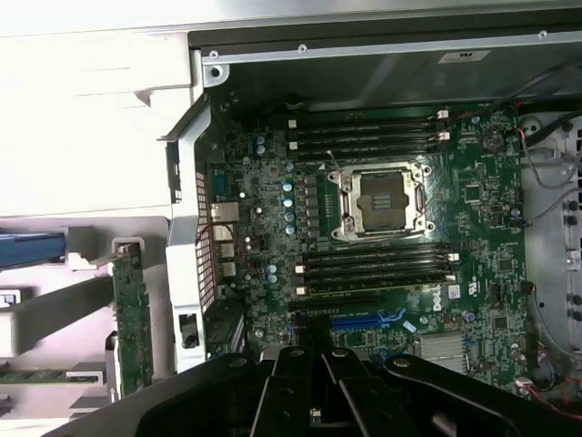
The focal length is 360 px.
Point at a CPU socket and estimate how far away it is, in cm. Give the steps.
Location: (380, 195)
Endpoints: (339, 204), (424, 199)
Size in pixels = √((424 − 339)² + (204 − 199)²) = 85 px
Actual size ≈ 8.4 cm
Distance = focal length × actual size ÷ size in pixels = 360 × 8.4 ÷ 85 = 35.6 cm
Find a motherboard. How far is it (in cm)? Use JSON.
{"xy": [376, 220], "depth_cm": 34.9}
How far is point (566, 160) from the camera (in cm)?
36.3
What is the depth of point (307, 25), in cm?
19.9
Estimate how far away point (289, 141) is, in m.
0.335
